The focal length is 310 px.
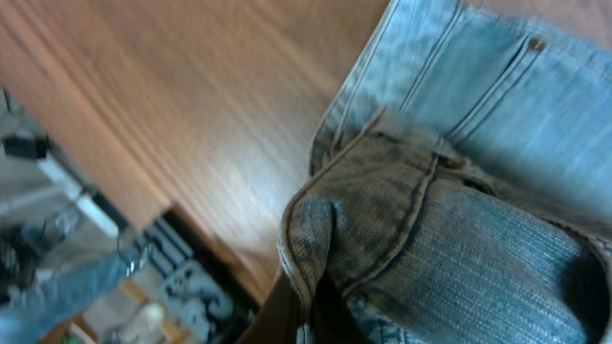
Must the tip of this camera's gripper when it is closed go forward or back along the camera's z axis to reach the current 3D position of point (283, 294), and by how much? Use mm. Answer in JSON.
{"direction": "back", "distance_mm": 22}

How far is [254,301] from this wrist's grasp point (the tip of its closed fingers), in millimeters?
257

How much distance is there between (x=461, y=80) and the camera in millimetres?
216

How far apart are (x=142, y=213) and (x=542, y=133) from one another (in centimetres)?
36.3

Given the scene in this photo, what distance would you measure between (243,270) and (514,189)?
0.828 feet

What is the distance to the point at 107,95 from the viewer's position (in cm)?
29.4

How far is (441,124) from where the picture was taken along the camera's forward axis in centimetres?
22.9

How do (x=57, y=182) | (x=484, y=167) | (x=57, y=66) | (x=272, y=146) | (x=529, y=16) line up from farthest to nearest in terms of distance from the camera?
(x=57, y=182) > (x=57, y=66) > (x=272, y=146) > (x=484, y=167) > (x=529, y=16)

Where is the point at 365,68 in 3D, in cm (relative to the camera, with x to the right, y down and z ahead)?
(4.4, -7.8, 23.0)

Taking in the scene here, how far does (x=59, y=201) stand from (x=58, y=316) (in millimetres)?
903

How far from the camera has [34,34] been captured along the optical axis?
0.293 meters

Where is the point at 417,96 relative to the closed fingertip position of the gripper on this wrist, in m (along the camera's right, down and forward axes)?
(0.082, -0.090, 0.131)

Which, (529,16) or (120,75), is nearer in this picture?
(529,16)

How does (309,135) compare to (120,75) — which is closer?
(309,135)

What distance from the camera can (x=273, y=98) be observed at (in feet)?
0.841

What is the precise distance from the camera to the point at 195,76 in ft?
0.876

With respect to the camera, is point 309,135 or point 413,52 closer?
point 413,52

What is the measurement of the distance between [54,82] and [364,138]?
1.008ft

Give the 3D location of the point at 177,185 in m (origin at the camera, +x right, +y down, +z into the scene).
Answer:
(-0.128, 0.013, 0.306)

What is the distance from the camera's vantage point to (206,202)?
30.3 cm

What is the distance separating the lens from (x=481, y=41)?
0.676ft

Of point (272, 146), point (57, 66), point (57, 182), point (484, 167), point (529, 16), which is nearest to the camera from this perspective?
point (529, 16)

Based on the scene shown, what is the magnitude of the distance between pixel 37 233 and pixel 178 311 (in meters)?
1.823

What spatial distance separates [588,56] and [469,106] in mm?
73

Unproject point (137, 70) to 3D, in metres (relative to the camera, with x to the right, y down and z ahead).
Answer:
(-0.153, -0.093, 0.278)

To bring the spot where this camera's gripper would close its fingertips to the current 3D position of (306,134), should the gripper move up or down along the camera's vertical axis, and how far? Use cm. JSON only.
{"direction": "up", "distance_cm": 6.6}

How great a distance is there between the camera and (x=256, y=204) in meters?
0.290
